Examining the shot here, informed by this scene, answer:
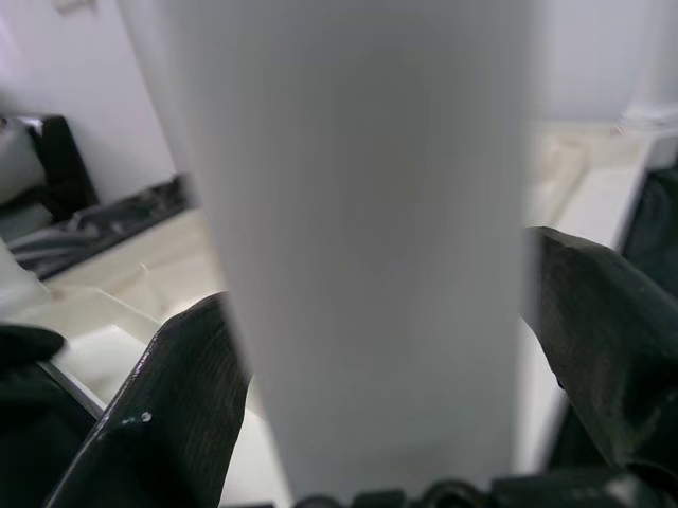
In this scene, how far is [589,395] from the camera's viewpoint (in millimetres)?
67

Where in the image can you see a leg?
(371, 234)

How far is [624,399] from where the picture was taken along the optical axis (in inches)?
2.40

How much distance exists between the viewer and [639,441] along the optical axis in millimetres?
58

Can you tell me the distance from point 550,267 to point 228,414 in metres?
0.061

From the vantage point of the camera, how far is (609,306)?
65mm

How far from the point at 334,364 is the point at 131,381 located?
0.030 meters

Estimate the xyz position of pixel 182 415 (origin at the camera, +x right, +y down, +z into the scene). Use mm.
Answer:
(-23, 24, 62)

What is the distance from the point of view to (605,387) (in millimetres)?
64

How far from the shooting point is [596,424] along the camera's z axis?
0.213 feet

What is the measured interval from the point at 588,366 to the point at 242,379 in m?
0.057

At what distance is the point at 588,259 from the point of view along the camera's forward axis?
7.0cm

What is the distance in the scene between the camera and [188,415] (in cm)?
6.4

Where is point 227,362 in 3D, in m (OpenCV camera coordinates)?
(-0.019, 0.019, 0.072)

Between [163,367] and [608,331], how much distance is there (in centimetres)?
6.6
